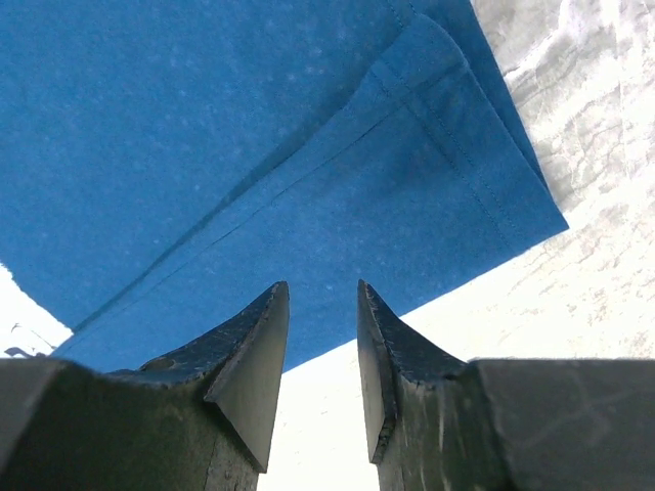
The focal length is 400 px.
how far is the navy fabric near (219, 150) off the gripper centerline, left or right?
left: 48 mm

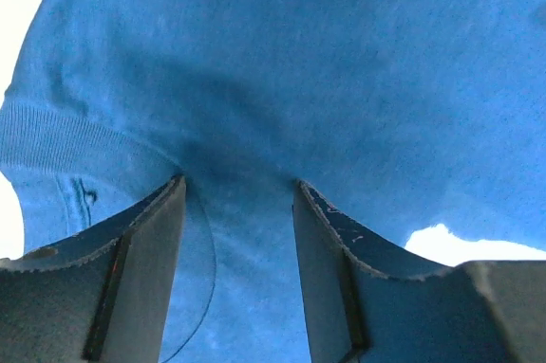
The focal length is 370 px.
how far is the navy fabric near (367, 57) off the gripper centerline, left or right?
right: 46 mm

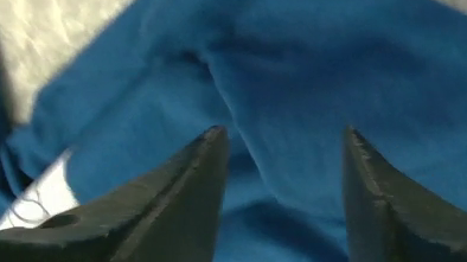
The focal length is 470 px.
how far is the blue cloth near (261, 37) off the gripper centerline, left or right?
left: 12 mm

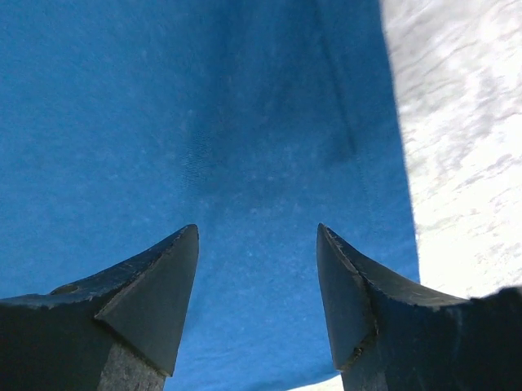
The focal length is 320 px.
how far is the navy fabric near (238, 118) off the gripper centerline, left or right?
left: 9 mm

